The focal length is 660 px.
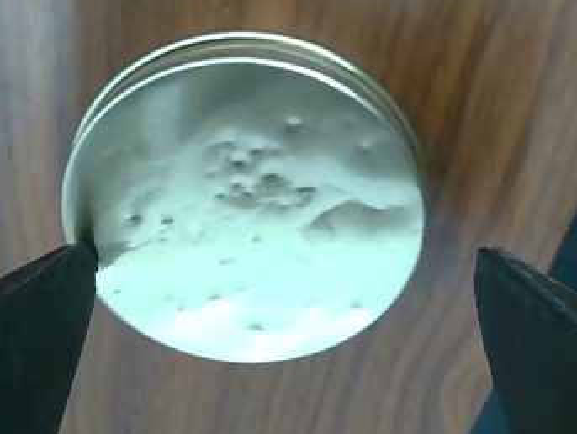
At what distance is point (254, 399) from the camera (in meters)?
0.197

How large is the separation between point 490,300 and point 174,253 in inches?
2.73

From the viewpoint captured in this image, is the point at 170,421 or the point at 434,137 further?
the point at 170,421

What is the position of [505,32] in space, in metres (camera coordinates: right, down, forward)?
(0.047, -0.039, 0.135)

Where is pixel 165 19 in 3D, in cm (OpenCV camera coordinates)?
(-2.6, -4.1, 13.5)

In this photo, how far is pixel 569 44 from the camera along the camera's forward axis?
0.136 m

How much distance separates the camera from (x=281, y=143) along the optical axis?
0.135 meters

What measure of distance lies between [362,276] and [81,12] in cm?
8.3

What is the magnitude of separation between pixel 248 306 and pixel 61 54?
70 millimetres

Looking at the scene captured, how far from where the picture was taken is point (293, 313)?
156mm

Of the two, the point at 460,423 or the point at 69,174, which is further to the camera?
the point at 460,423

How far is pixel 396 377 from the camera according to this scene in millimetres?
191

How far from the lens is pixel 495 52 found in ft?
0.453

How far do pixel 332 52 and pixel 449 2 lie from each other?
2.7 cm

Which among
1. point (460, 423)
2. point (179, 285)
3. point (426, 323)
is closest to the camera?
point (179, 285)

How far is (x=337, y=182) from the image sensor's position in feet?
0.456

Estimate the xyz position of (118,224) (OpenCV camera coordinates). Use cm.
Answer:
(-3.7, 0.1, 14.6)

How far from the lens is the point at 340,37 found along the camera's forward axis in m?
0.137

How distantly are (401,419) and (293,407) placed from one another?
3.3 cm

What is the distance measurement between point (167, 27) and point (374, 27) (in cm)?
4.4

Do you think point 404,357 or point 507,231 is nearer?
point 507,231

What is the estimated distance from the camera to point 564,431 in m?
0.099

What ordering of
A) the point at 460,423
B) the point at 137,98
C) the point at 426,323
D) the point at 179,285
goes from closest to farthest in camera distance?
the point at 137,98 → the point at 179,285 → the point at 426,323 → the point at 460,423
